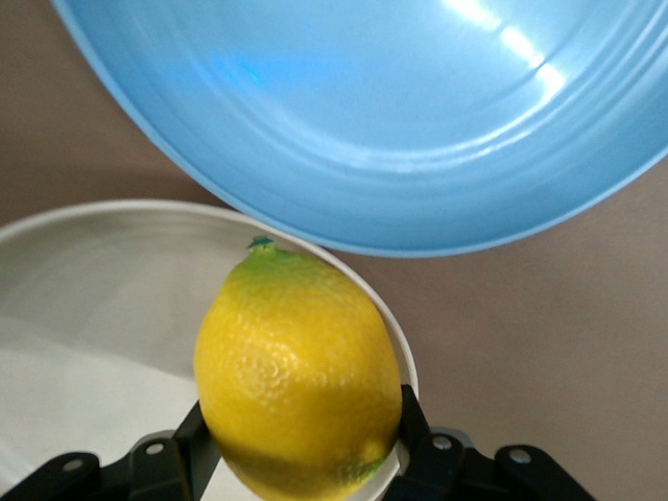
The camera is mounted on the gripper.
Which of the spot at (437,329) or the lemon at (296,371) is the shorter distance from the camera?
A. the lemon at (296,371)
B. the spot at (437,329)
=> A
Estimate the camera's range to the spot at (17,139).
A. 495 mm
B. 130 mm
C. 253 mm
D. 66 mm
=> B
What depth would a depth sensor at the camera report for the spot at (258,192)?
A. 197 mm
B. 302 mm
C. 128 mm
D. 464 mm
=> C
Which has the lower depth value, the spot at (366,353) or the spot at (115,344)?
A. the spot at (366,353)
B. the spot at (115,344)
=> A
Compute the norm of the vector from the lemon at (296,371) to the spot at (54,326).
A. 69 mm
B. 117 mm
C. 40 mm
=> B
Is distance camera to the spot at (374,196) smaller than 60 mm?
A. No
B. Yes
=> A
